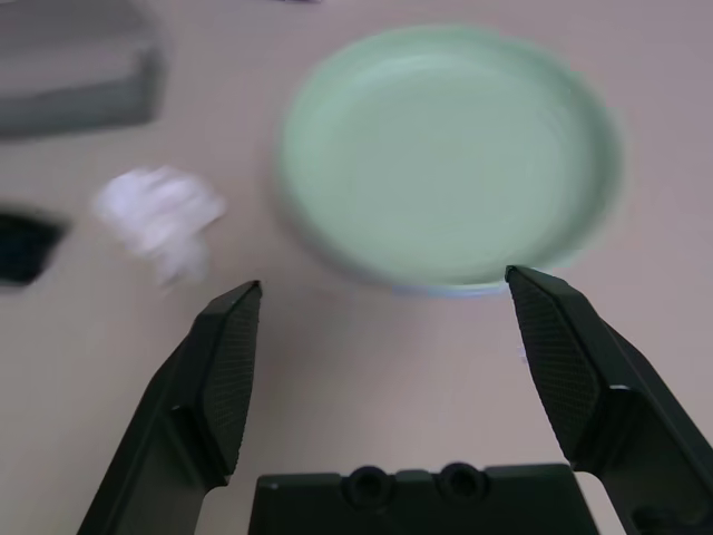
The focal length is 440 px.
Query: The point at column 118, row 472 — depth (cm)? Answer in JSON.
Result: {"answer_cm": 6.8}
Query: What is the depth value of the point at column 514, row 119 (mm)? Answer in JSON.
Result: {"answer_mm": 272}
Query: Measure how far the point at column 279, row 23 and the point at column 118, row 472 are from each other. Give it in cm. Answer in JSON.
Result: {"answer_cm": 34.6}
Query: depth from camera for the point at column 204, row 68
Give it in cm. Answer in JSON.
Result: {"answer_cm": 32.8}
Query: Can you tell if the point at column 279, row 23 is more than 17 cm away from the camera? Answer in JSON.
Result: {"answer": true}
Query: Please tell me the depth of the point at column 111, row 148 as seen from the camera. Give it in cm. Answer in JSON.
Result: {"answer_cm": 31.1}
